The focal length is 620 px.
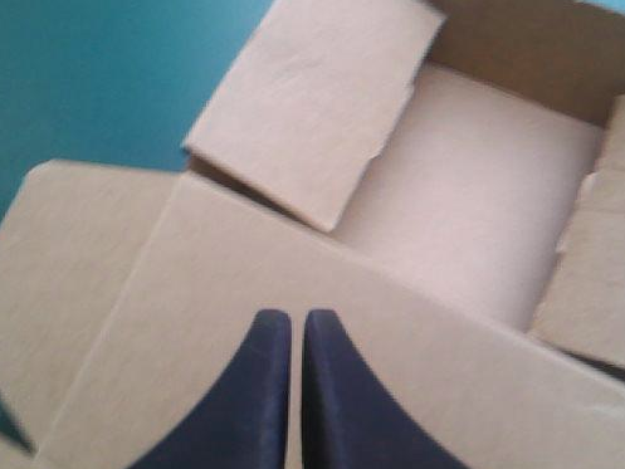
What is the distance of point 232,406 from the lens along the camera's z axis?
84mm

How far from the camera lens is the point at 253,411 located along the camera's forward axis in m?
0.083

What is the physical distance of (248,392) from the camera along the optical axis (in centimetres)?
8.8

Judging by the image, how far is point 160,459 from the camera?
0.239 ft

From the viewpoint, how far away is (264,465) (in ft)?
0.236

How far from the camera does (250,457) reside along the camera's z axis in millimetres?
73
